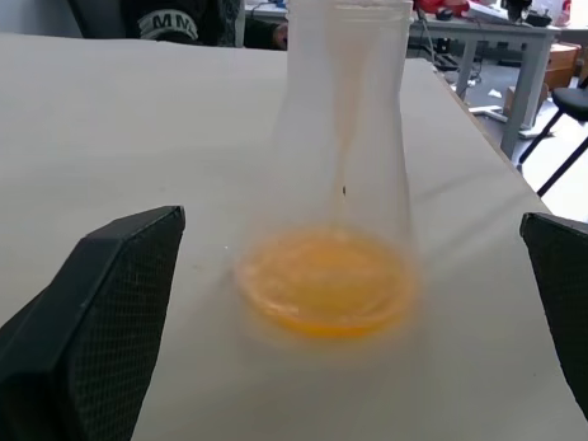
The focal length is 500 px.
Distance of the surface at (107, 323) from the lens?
6.8 cm.
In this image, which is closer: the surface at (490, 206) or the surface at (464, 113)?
The surface at (490, 206).
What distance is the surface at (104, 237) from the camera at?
7.8 cm.
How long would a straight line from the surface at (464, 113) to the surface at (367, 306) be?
38.3 cm.
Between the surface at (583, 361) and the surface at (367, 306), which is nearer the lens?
The surface at (583, 361).
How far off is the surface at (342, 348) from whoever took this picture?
21.5 cm.
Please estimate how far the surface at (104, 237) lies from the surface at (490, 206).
32.2 cm.
